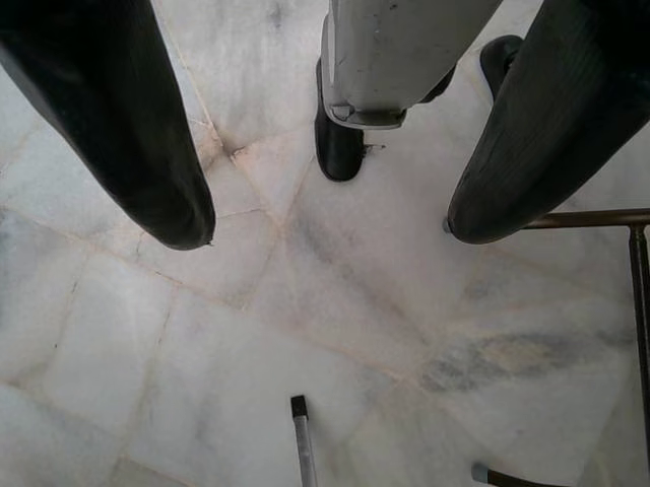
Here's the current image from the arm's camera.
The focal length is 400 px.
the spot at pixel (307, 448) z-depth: 22.3 inches.
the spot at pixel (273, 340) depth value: 25.0 inches.
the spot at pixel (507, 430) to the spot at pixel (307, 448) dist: 13.3 inches.
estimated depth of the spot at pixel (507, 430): 26.0 inches.
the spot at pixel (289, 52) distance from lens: 23.6 inches.
